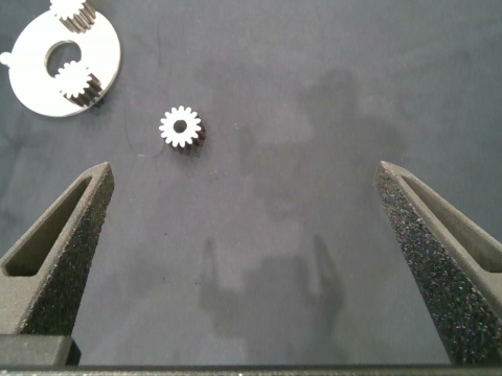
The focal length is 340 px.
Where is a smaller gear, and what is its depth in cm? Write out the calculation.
Position in the image: (183, 132)
Opposite edges: (164, 139), (200, 119)
Size in pixels = √((200 - 164)² + (139 - 119)²) = 41 px
Physical size ≈ 4.0 cm
Depth = focal length × physical size / size in pixels = 340 × 4.0 / 41 = 33.2 cm
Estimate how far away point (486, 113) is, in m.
0.312
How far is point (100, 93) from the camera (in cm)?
37.5
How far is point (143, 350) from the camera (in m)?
0.328
